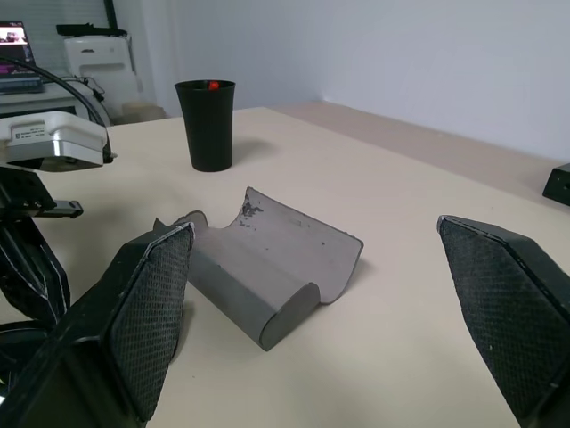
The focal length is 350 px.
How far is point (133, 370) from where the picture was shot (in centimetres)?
6.3

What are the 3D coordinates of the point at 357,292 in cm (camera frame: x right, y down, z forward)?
(5.9, 6.4, 27.5)

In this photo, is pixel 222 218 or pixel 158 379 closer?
pixel 158 379

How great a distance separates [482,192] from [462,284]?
1.355 ft

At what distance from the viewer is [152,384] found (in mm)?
70

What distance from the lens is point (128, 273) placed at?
0.216 ft

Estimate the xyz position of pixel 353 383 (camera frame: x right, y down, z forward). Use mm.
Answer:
(41, 101, 203)

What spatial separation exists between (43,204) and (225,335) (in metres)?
0.150

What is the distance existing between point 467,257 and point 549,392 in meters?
0.032

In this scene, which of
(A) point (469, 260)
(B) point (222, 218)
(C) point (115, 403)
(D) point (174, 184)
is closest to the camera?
(C) point (115, 403)

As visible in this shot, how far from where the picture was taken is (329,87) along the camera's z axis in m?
0.892

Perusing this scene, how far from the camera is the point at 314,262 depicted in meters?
0.299

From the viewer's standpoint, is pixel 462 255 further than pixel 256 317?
No

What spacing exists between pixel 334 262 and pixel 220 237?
0.114 m

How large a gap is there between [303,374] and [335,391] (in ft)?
0.074

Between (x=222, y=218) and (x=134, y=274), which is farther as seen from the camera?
(x=222, y=218)

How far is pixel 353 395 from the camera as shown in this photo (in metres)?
0.195

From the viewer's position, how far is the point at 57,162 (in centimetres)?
21.5

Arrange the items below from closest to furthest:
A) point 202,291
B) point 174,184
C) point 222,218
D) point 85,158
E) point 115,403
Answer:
point 115,403 < point 85,158 < point 202,291 < point 222,218 < point 174,184

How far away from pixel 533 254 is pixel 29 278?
9.49 inches

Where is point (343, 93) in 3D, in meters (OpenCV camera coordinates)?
(0.151, -0.294, 0.866)

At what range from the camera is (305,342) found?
0.234 m

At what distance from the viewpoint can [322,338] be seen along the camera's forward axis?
0.780ft
